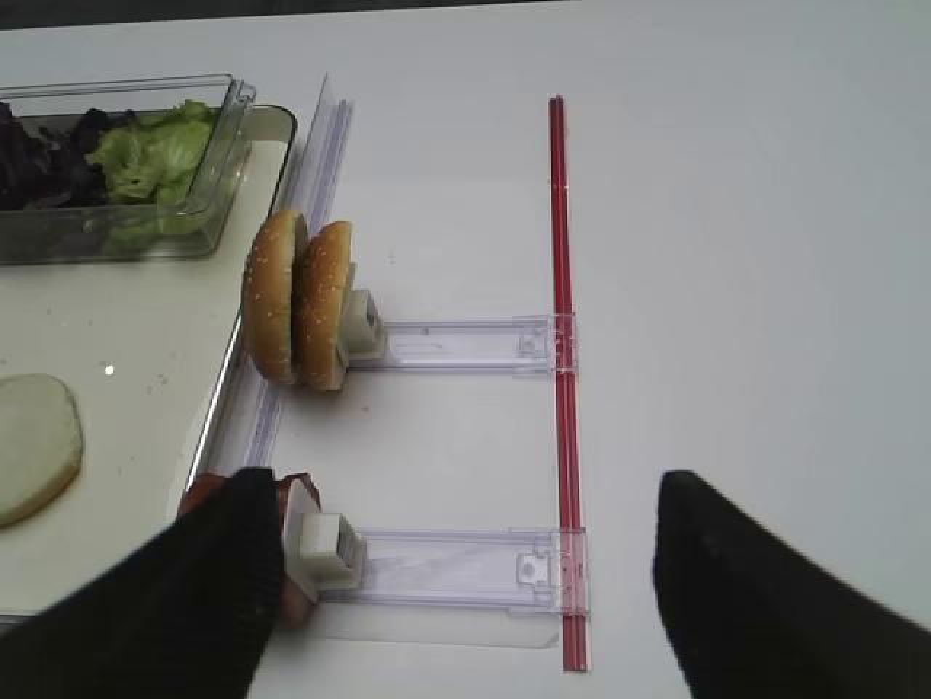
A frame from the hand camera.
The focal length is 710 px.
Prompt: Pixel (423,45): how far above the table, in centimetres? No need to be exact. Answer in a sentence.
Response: Its height is 0 cm.

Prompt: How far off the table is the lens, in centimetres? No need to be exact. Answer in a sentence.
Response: The camera is at 33 cm.

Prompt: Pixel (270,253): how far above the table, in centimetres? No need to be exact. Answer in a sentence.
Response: It's 9 cm up.

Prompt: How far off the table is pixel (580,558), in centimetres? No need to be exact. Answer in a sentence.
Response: It's 0 cm up.

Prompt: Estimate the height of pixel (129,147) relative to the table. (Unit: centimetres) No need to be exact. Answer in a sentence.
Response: Its height is 3 cm.

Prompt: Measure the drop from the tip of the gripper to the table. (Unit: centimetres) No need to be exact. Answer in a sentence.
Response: The drop is 22 cm.

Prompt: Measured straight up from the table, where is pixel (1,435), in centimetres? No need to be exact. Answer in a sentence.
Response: It's 2 cm up.

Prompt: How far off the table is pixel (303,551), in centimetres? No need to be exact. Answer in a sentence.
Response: Its height is 4 cm.

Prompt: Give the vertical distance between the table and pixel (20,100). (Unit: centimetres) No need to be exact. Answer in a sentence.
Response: It's 3 cm up.

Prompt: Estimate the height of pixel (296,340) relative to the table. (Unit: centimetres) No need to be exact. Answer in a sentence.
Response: It's 6 cm up.

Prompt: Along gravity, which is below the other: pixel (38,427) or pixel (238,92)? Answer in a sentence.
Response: It's pixel (38,427).

